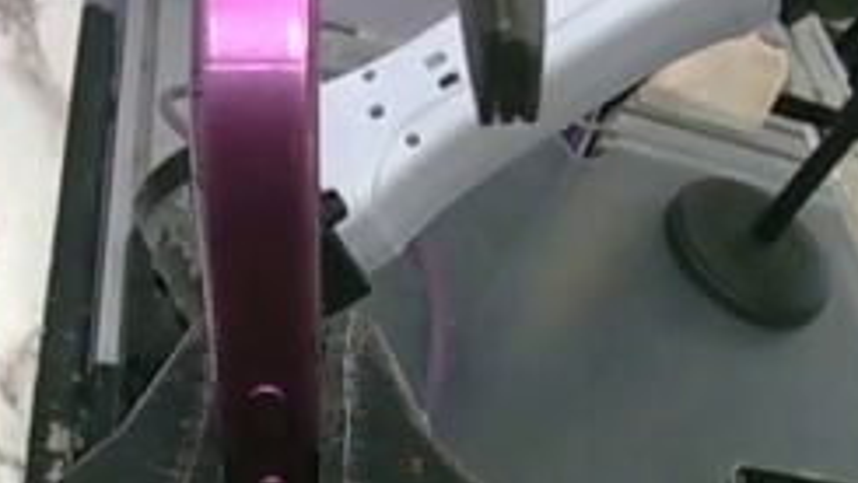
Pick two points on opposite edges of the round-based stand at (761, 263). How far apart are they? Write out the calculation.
True size ≈ 11.2 cm
Endpoints: (675, 196), (821, 310)
Apparent size = √((821 - 675)² + (310 - 196)²) = 185 px
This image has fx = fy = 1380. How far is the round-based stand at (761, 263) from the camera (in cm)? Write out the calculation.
Depth = focal length · true size / apparent size = 1380 · 11.2 / 185 = 83.5 cm
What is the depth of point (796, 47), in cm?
110.7
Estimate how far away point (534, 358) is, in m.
0.72
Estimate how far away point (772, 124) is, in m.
1.00
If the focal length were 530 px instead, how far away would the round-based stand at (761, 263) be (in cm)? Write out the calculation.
Depth = focal length · true size / apparent size = 530 · 11.2 / 185 = 32.1 cm
